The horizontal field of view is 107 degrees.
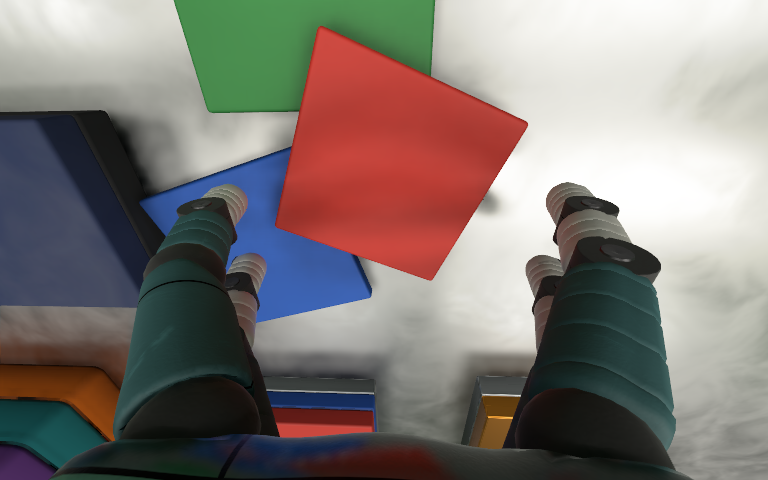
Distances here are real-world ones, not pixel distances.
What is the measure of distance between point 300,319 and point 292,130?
144mm

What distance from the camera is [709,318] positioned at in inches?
8.16

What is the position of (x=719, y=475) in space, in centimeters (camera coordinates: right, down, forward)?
(38.6, 27.1, 32.7)

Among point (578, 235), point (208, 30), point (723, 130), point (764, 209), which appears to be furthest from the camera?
point (764, 209)

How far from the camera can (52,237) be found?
15.2 cm

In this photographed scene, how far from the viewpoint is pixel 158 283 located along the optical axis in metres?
0.064

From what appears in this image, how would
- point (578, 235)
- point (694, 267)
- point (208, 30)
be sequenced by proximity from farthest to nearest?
point (694, 267), point (208, 30), point (578, 235)

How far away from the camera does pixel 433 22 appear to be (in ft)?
0.392

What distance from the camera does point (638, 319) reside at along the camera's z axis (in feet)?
0.174

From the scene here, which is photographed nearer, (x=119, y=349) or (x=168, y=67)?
(x=168, y=67)

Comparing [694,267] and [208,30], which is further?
[694,267]

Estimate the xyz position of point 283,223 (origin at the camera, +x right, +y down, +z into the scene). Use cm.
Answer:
(-5.7, -0.9, 15.9)

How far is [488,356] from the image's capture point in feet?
0.785

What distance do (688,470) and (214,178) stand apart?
1.832ft

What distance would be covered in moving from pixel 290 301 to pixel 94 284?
11.2 cm

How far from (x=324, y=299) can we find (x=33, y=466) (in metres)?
0.265

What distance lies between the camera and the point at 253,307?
118 mm

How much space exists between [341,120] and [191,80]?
82 millimetres

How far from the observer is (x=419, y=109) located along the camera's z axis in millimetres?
127

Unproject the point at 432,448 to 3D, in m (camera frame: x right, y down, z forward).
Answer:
(0.006, 0.026, 0.035)

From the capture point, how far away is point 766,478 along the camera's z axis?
0.325 metres

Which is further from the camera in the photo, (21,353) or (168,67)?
(21,353)

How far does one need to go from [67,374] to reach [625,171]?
1.528 ft
